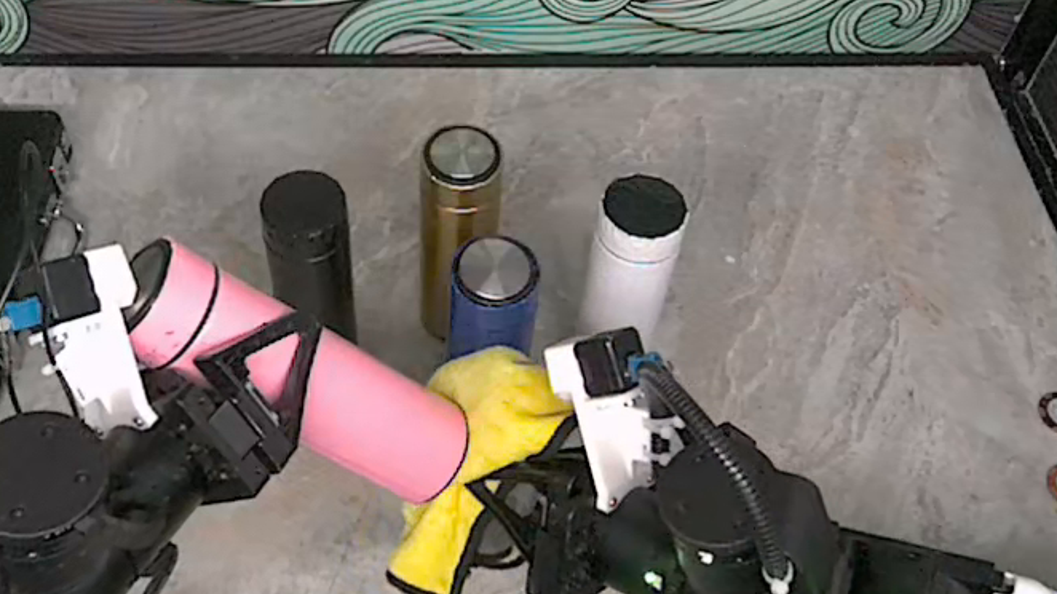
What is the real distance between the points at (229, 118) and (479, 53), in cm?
28.6
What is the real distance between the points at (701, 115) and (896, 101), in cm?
20.8
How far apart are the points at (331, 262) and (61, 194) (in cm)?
36.0
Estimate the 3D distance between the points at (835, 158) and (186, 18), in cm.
68.1
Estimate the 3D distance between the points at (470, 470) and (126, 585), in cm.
21.9
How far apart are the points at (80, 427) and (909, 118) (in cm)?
97.5
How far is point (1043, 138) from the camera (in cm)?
124.1
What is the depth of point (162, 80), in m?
1.225
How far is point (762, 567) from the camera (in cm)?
50.4
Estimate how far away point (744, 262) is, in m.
1.076
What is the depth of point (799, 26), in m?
1.256
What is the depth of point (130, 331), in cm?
56.8
